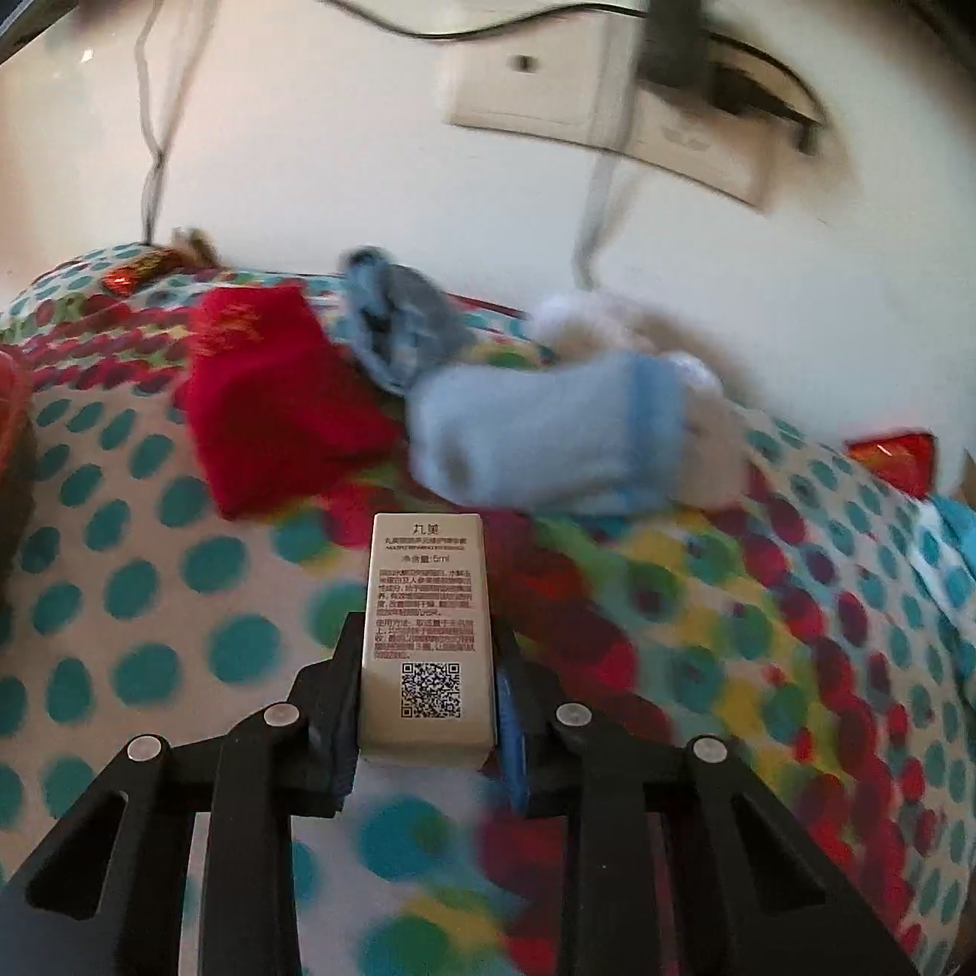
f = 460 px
In the real scene, the small box near (427, 639) and the dotted cloth near (767, 601) are separated by 14.1 cm, point to point.
The width across the small box works out to 2.8 cm.
Looking through the camera, the dotted cloth is about 14.3 cm away.
The distance between the lens and the blue sock is 13.6 cm.
